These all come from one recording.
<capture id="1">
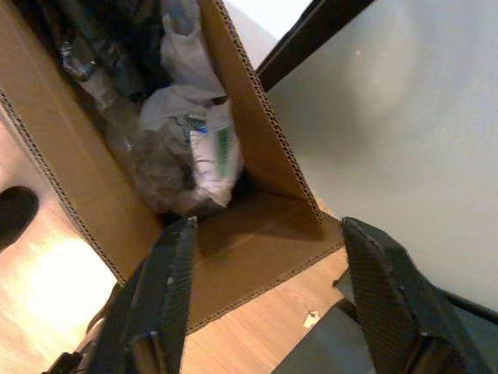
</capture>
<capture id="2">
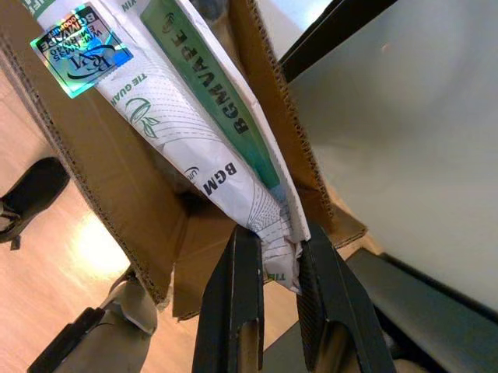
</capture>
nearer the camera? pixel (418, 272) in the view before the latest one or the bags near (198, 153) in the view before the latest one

pixel (418, 272) in the view before the latest one

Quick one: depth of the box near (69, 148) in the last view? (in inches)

7.5

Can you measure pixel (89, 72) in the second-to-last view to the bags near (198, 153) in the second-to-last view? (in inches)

5.5

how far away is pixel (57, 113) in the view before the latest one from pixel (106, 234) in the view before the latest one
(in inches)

4.4

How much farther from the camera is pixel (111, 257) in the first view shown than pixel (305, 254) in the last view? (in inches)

5.9

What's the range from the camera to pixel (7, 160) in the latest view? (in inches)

23.8

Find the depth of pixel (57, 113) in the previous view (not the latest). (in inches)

10.8

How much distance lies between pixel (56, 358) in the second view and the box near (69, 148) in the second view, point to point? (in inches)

7.2

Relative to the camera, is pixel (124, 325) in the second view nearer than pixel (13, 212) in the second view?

yes

